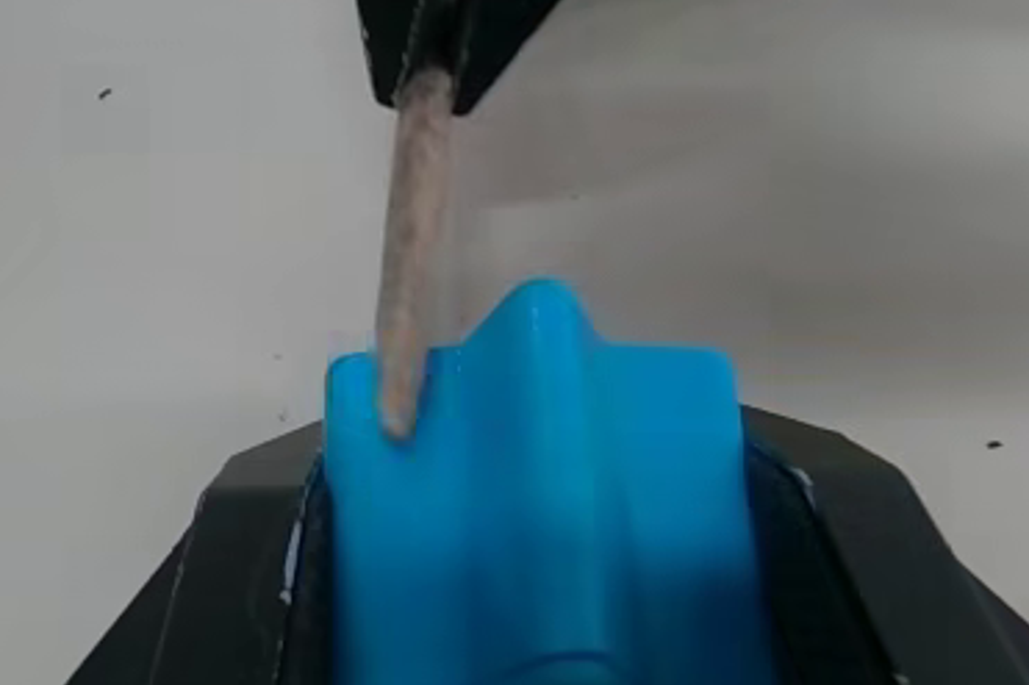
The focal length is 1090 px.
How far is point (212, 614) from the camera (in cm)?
6.6
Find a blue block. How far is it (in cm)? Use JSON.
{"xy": [547, 583], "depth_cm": 6.9}
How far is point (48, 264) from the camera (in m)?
0.112
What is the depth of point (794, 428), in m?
0.084
